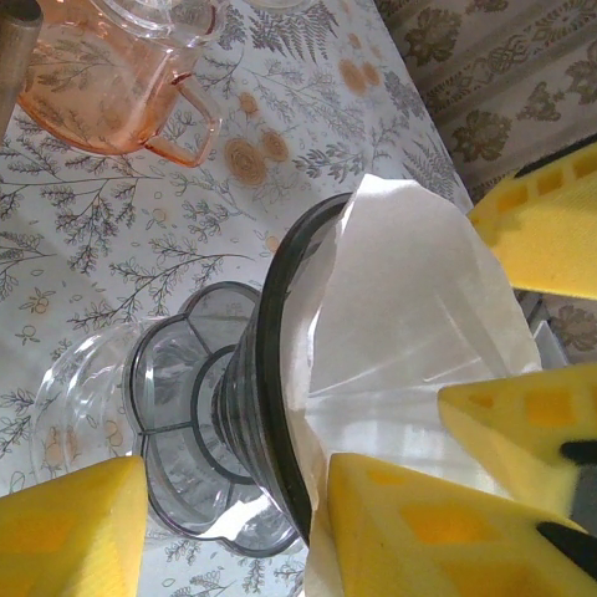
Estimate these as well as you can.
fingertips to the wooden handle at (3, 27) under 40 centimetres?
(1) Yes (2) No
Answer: (1) Yes
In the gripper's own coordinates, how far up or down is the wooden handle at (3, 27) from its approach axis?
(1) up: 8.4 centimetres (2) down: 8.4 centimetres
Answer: (1) up: 8.4 centimetres
